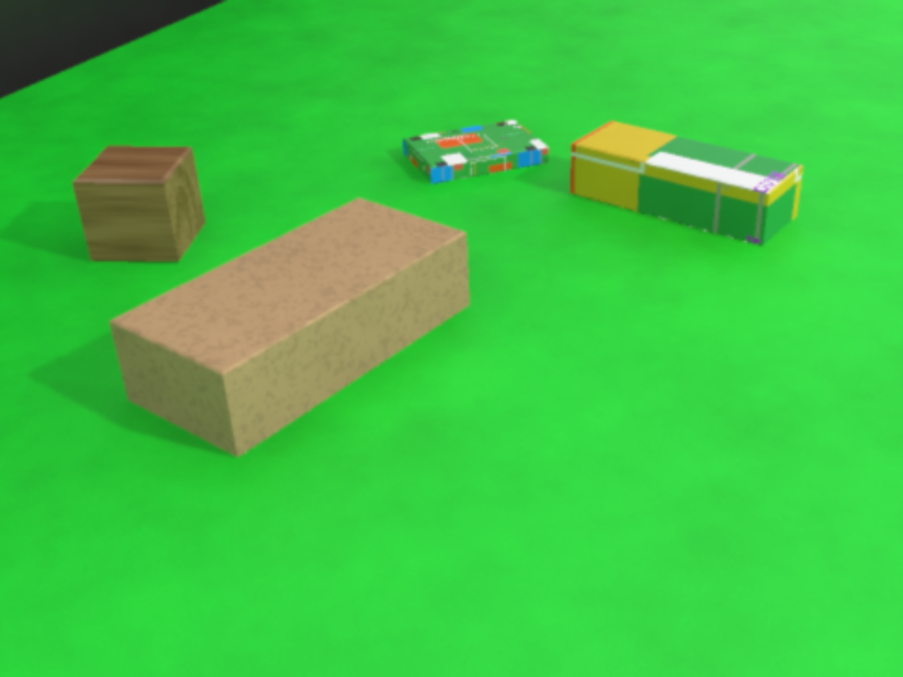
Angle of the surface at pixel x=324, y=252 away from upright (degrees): 90
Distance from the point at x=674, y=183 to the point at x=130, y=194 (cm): 24.5
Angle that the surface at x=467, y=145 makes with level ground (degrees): 0
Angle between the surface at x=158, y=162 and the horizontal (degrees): 0
